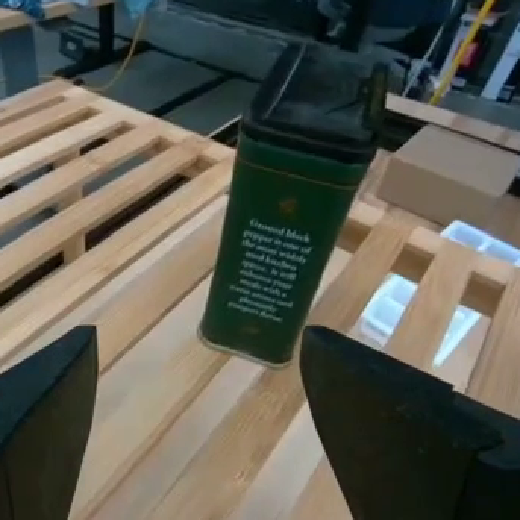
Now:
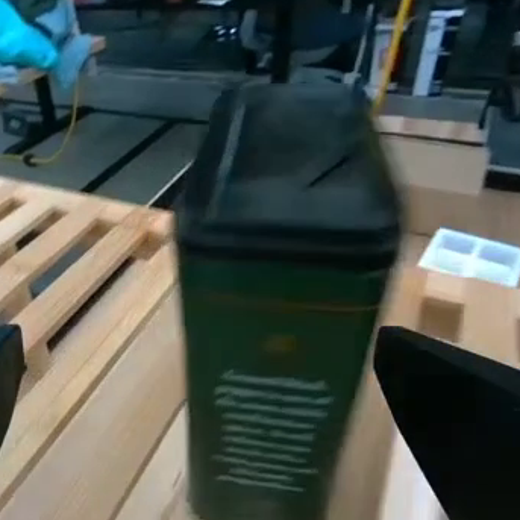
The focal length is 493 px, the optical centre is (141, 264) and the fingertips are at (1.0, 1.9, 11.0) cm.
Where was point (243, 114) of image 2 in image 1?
[298, 63]
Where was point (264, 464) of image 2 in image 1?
[260, 296]
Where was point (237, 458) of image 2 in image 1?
[244, 289]
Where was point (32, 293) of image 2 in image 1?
[84, 191]
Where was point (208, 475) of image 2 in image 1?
[222, 301]
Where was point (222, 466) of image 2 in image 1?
[233, 294]
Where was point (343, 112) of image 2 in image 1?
[364, 75]
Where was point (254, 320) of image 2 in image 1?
[277, 186]
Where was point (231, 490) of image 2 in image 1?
[234, 315]
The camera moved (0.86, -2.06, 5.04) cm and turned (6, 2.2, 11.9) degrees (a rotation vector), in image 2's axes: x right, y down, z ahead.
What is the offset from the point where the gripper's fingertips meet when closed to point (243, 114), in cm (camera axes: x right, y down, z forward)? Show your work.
Match in image 1: (298, 63)
Lens distortion: small, but the shift is too small to rely on once the turn is undone
Depth by eye ~ 9.5 cm
Right of the camera = (x - centre x) * depth / focal length = (243 - 141) * 9.5 / 493 = 2.0 cm
Down from the camera = (y - centre y) * depth / focal length = (114 - 264) * 9.5 / 493 = -2.9 cm
Offset = (right, down, depth) - fingertips = (2.0, -2.9, 9.5) - (1.0, 1.9, 11.0) = (1.0, -4.8, -1.5) cm
Between the fingers? no
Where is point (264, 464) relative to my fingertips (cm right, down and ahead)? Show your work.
Match in image 1: (260, 296)
Lens distortion: small
Corrected for the turn = (260, 296) rotated by (-6, -2.2, -11.9) degrees = (251, 324)
Disparity in y = 324 - 464 = -140 px
Pixels from centre = 324 - 264 = 60 px
Depth = (focal length * move down - pixels from centre * move ahead) / disparity = (493 * (-2.06) - 60 * 5.04) / (-140) = (-1015.58 - 302.4) / (-140) = -1317.98 / (-140) = 9.4 cm
Right of the camera = (x - centre x) * depth / focal length = (264 - 141) * 9.4 / 493 = 2.3 cm
Down from the camera = (y - centre y) * depth / focal length = (464 - 264) * 9.4 / 493 = 3.8 cm
Offset = (right, down, depth) - fingertips = (2.3, 3.8, 9.4) - (1.0, 1.9, 11.0) = (1.3, 1.9, -1.6) cm
Between the fingers? maybe
